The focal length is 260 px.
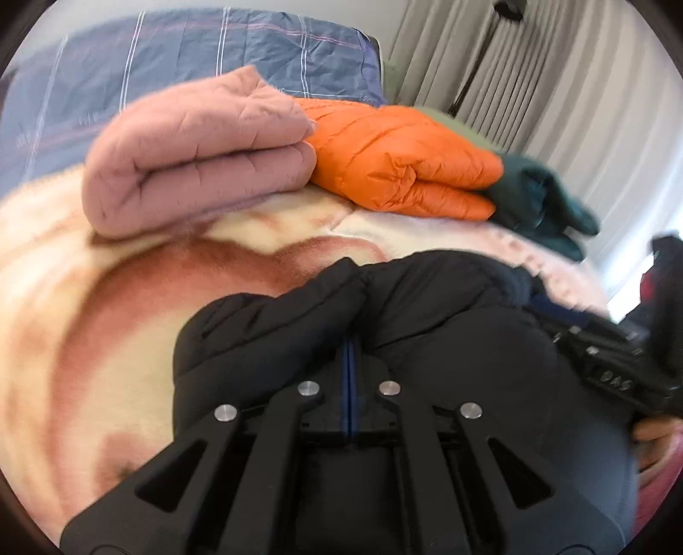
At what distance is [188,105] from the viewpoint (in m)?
0.149

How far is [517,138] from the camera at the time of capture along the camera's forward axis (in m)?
0.788

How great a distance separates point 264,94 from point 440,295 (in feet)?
0.755

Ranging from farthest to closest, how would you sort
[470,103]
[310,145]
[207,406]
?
[470,103], [310,145], [207,406]

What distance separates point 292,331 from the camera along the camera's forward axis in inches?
3.75

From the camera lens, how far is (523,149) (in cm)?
79.6

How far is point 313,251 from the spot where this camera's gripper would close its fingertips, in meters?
0.082

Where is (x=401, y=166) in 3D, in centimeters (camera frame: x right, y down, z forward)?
(5.2, -9.2, 21.7)

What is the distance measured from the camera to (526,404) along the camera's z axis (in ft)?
0.262

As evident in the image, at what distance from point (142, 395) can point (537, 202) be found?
459mm

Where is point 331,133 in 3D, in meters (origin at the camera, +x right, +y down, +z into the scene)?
(-0.012, -0.153, 0.266)

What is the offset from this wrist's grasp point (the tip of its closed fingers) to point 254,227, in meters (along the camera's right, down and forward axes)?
(-0.069, -0.068, 0.067)

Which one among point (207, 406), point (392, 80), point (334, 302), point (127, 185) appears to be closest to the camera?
point (207, 406)

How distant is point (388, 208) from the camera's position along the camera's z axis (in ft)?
0.790

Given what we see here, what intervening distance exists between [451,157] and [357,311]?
0.213 meters

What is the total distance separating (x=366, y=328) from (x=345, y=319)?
0.69 inches

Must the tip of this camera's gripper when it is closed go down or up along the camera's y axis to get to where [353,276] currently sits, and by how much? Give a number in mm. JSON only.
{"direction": "up", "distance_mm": 32}

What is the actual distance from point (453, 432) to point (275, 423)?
0.170ft

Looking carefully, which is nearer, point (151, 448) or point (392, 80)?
point (151, 448)

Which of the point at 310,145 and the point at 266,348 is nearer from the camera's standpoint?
the point at 266,348

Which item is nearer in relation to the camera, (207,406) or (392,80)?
(207,406)

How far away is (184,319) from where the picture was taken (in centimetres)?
13.1

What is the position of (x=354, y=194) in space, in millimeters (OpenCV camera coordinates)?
(11, -70, 238)

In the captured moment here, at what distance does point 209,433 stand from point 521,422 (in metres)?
0.113

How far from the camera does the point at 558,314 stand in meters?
0.158

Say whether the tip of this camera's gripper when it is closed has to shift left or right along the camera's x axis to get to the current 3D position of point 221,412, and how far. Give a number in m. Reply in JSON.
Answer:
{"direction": "left", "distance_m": 0.036}

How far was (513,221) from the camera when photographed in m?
0.318
